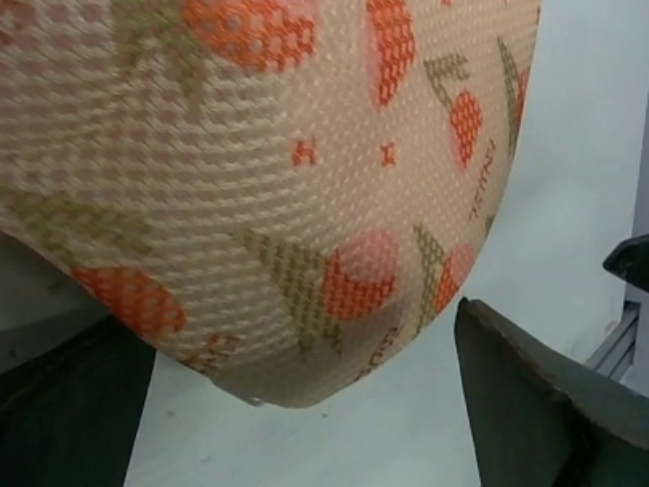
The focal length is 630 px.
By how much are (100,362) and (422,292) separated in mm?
73

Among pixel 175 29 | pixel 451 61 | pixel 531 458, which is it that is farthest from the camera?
pixel 451 61

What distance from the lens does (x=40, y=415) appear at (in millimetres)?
93

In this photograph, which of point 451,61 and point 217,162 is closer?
point 217,162

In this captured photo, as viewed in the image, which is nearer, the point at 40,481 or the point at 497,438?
the point at 40,481

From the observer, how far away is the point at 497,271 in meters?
0.336

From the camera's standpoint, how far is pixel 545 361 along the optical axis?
0.105 m

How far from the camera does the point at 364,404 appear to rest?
9.83 inches

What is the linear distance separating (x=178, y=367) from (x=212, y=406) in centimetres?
2.0

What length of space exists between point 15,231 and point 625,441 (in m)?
0.084

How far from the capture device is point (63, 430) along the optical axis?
0.100 metres

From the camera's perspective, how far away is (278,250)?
106 mm

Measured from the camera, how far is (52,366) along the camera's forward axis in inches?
4.16

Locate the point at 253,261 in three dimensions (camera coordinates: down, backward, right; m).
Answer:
(0.003, -0.105, -0.012)

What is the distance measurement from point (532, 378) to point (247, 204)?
0.171ft

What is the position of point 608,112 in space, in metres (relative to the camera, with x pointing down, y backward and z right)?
(-0.103, -0.476, 0.223)

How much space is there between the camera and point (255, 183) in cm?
9.5

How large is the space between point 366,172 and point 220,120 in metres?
0.036

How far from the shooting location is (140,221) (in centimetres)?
9.1

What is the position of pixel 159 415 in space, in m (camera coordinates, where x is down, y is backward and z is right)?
(0.045, -0.168, -0.043)

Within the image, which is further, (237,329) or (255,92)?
(237,329)

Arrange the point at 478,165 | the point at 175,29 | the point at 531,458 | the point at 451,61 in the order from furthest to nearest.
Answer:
1. the point at 478,165
2. the point at 451,61
3. the point at 531,458
4. the point at 175,29
